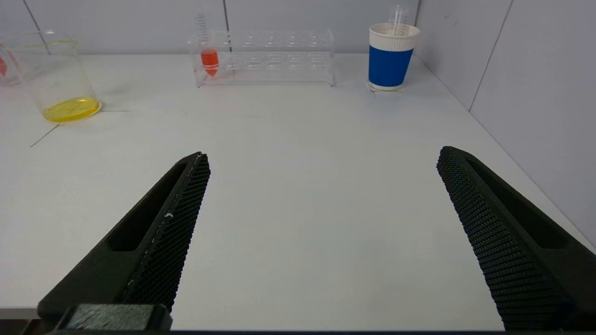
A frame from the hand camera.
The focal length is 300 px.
Between the spot at (x=223, y=58) and the spot at (x=520, y=307), the nearer to the camera turns out to be the spot at (x=520, y=307).
Subtracting the depth of the spot at (x=514, y=261) from that of the spot at (x=476, y=56) gives 0.349 m.
As the crow flies, the spot at (x=552, y=65) to the spot at (x=100, y=297) is 0.398 m.
The distance between the lens and the spot at (x=384, y=244) is 0.263 m.
In this image, the depth of the spot at (x=552, y=65) is roughly 0.298 m.
Measured from the camera, the spot at (x=100, y=297) is 0.065 m away.
From the spot at (x=384, y=244) to the spot at (x=223, y=58) it is 0.419 m.
